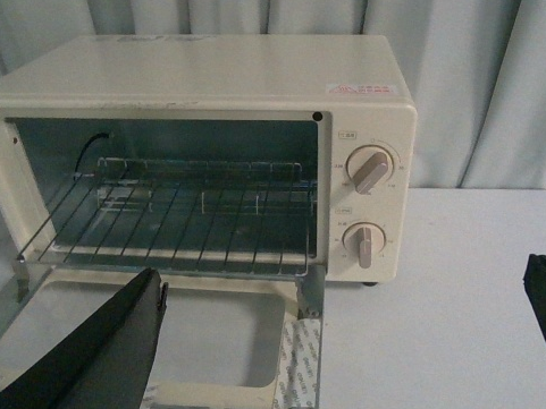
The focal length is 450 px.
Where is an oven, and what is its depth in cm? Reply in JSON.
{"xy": [234, 164], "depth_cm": 54.8}
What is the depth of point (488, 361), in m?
0.38
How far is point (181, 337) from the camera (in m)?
0.40
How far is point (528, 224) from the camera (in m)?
0.54
